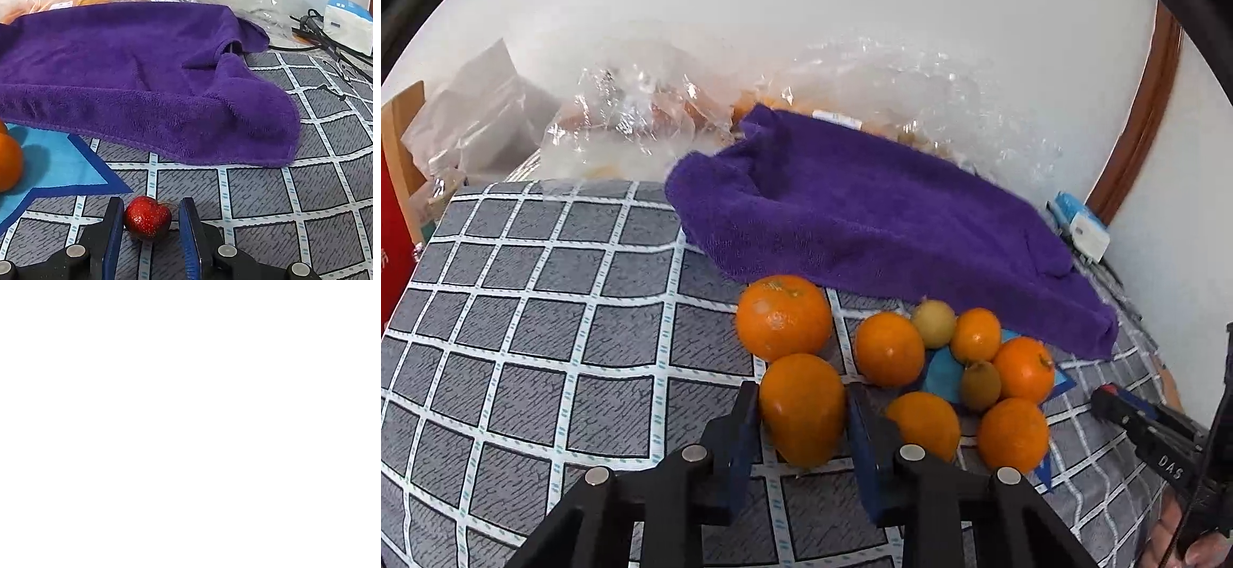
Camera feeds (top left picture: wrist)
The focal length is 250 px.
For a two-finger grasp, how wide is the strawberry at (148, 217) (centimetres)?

2.2 cm, roughly.

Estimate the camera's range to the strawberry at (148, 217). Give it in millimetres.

Looks like 108 mm.

